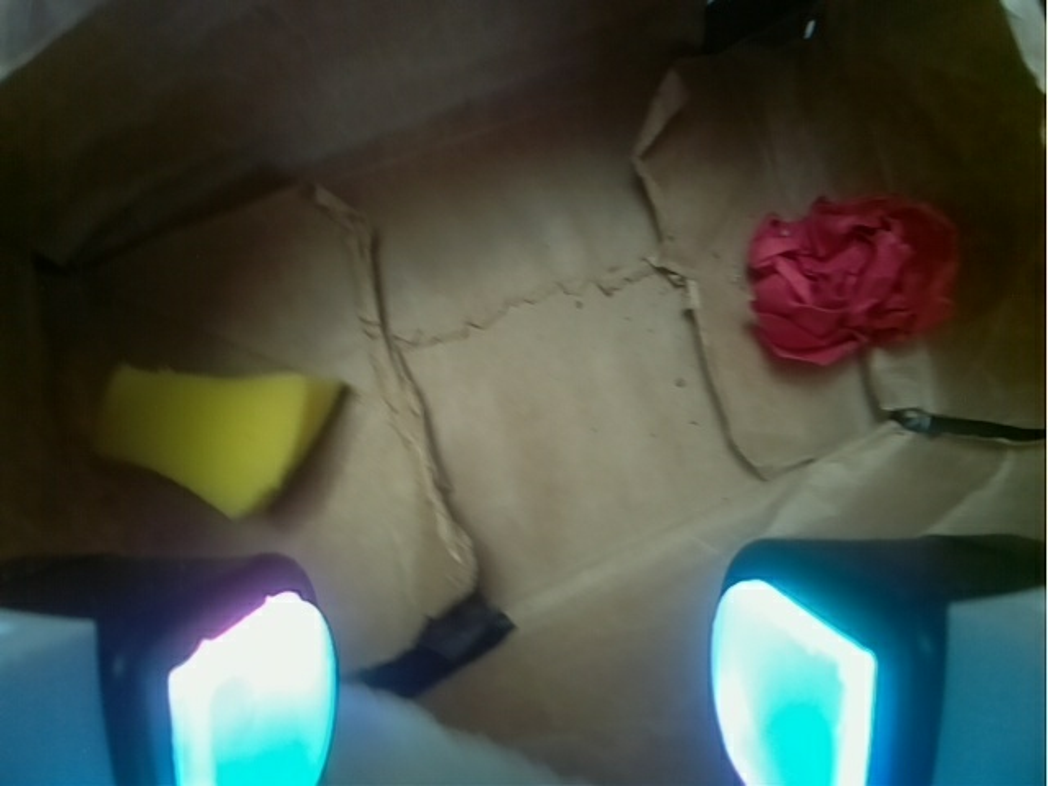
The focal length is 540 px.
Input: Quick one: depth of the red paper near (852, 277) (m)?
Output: The camera is 0.169 m from the red paper near (852, 277).
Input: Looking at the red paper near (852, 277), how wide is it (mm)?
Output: Probably around 66 mm.
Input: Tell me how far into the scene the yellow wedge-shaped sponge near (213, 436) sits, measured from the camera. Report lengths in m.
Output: I'd estimate 0.166 m.
